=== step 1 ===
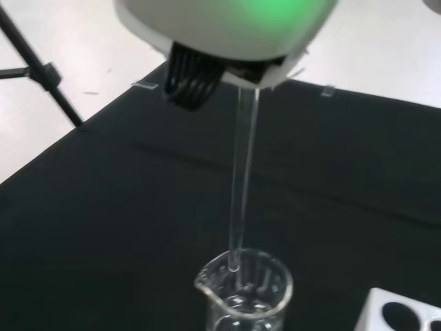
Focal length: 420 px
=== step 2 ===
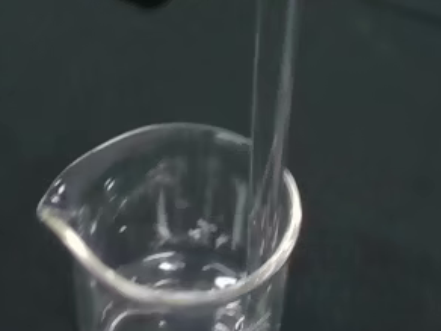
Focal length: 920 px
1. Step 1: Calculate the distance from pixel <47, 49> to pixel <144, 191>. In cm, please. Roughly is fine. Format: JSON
{"result_cm": 225}
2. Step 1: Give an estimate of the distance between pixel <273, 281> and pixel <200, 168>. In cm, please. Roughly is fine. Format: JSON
{"result_cm": 28}
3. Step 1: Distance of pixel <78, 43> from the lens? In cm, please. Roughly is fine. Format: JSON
{"result_cm": 256}
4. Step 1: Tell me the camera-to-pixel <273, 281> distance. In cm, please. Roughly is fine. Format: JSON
{"result_cm": 35}
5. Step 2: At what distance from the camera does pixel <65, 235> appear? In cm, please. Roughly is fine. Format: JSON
{"result_cm": 26}
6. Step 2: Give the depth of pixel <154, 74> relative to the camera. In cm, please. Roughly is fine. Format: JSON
{"result_cm": 44}
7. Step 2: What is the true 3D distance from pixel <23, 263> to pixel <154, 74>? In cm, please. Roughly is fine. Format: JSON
{"result_cm": 12}
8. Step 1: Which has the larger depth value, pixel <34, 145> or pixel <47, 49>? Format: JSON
{"result": "pixel <47, 49>"}
